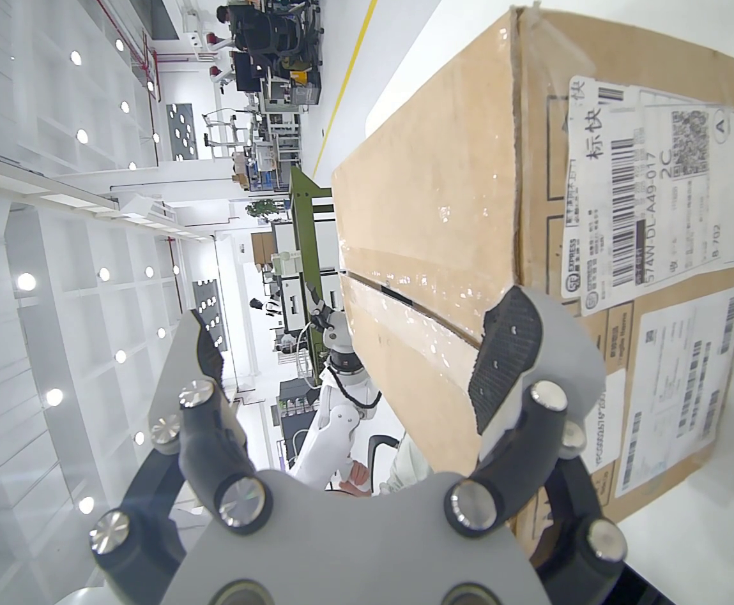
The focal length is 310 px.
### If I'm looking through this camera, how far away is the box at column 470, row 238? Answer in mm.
123

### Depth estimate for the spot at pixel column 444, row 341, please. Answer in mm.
162

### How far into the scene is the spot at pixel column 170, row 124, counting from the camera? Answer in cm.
570.7

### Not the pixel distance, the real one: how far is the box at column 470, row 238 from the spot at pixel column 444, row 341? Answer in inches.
2.4

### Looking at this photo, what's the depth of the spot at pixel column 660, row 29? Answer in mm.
155

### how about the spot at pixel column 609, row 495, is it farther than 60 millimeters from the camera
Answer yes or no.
yes

